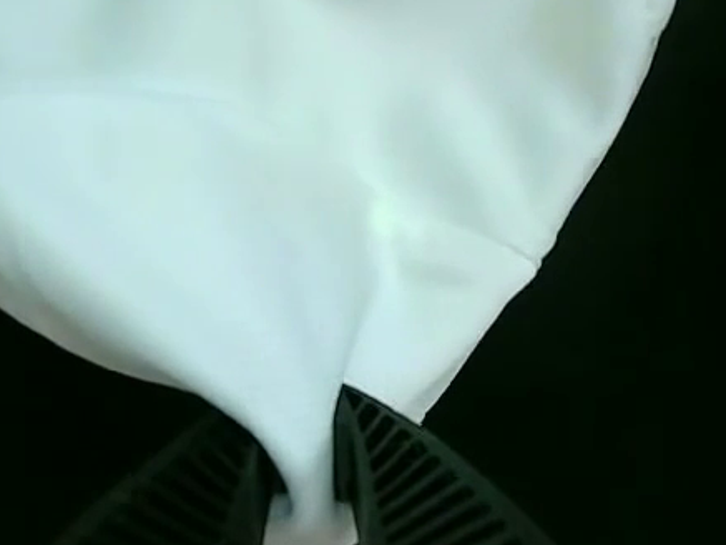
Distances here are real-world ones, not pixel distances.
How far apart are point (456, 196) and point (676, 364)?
0.282 ft

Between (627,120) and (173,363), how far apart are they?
0.415 feet

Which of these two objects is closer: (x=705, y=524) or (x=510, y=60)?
(x=510, y=60)

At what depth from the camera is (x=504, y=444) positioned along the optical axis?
21.6 centimetres

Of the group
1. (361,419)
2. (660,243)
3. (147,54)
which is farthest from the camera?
(660,243)

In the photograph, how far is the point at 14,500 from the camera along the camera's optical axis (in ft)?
0.72

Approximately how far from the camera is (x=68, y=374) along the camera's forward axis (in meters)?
0.21

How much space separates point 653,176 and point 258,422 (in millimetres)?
125

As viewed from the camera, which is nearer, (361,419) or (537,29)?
(361,419)

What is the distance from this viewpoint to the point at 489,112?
0.573ft

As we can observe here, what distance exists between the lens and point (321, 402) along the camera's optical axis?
132 millimetres

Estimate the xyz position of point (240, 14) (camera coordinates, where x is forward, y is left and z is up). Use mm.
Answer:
(160, 26, 54)

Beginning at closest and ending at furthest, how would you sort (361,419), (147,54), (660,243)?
(361,419) < (147,54) < (660,243)

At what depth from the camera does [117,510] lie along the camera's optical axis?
0.313 feet

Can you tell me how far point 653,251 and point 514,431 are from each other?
6.3 cm

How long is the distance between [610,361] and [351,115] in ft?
0.33

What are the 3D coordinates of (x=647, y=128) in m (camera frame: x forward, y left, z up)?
(0.189, -0.071, 0.036)

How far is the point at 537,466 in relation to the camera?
218 mm

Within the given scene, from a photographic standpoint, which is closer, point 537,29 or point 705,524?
point 537,29

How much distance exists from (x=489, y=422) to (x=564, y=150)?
8.1 centimetres

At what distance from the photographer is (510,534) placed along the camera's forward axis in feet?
0.30

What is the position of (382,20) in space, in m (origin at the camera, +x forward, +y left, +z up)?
(0.168, -0.004, 0.056)

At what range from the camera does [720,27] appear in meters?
0.18
